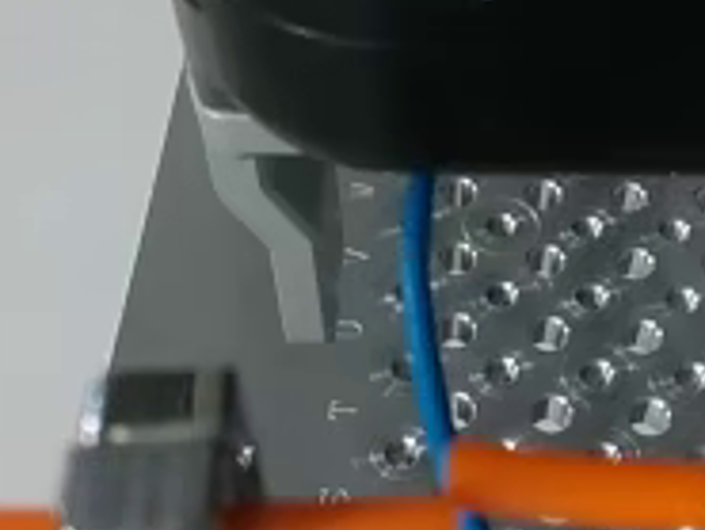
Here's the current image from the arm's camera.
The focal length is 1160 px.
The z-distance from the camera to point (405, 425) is 23.5 centimeters.
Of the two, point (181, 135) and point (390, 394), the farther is point (181, 135).
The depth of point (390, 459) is 23.1 centimeters.
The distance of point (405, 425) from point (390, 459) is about 0.8 centimeters.
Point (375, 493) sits 22.7 centimeters from the camera.
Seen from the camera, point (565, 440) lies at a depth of 23.0 centimeters.
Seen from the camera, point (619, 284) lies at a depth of 25.3 centimeters.
